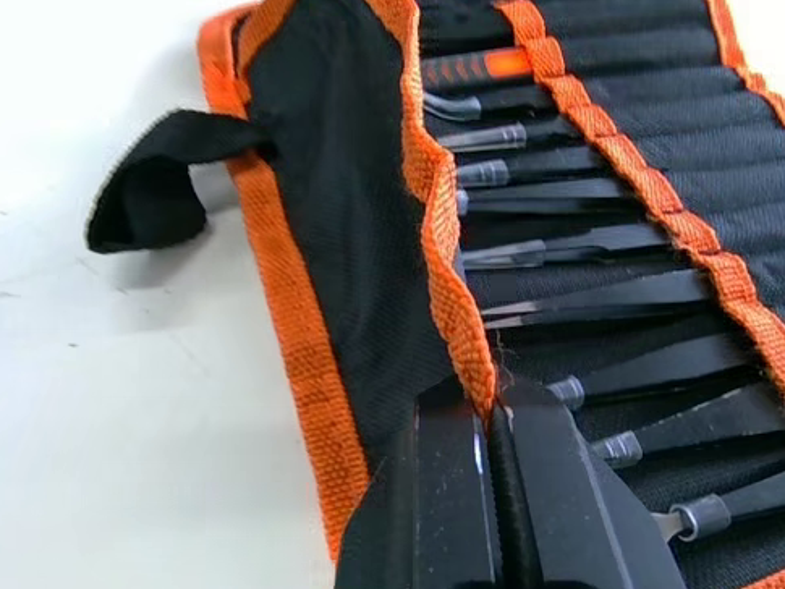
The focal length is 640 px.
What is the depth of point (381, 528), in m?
0.064
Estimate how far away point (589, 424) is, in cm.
12.6
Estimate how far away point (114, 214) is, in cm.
15.1
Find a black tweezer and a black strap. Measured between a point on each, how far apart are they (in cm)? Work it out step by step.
Black tweezer: pixel (674, 292), depth ≈ 14.1 cm
Black strap: pixel (148, 207), depth ≈ 14.9 cm
Difference in the image plane ≈ 12.2 cm
Depth difference = 14.9 − 14.1 = 0.8 cm
Straight-line distance = √(difference in the image plane² + depth difference²) = √(12.2² + 0.8²) = 12.2 cm
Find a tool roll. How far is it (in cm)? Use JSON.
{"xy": [507, 173], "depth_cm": 16.1}
